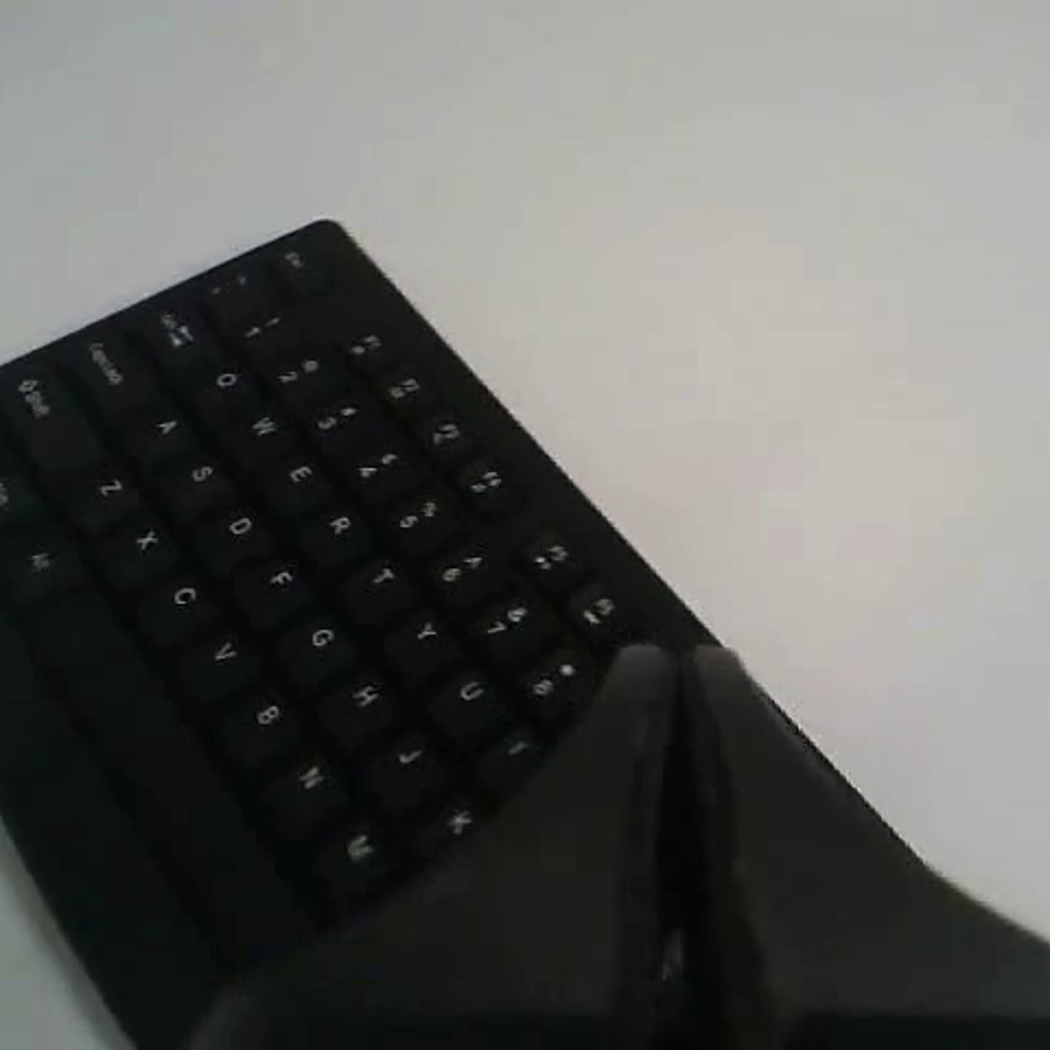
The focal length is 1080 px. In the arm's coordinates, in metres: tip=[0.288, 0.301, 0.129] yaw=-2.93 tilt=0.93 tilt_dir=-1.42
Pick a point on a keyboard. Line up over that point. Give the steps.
Keyboard: at (296, 607)
Where the gripper would land: (593, 977)
Error right in the picture ≈ -0.075 m
Error up in the picture ≈ 0.076 m
Picture right, in the arm's axes = (cos(yaw), sin(yaw)) = (cos(-2.93), sin(-2.93)) = (-0.978, -0.210)
Picture up, in the arm's axes = (-sin(yaw), cos(yaw)) = (0.210, -0.978)
Move = error right × picture right + error up × picture up = -0.075 × (-0.978, -0.210) + 0.076 × (0.210, -0.978) = (0.089, -0.059) m
Target = tip + move = (0.288, 0.301) + (0.089, -0.059) = (0.377, 0.242) m
Length of the move = √(0.089² + (-0.059)²) = 0.107 m
Lined up before the move (within 0.02 m)? 0.107 ≥ 0.02, so no
